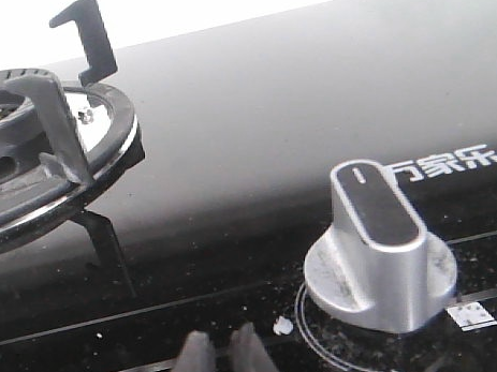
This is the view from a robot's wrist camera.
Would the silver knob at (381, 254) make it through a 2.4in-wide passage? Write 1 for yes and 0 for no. 1
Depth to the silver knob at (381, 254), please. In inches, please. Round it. 5
